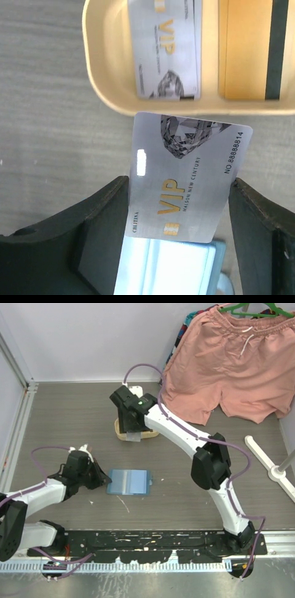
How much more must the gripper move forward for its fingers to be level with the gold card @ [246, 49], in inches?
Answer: Approx. 5.1 inches.
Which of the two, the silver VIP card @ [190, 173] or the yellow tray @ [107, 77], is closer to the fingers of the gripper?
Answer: The silver VIP card.
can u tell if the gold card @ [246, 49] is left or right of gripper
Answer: Right.
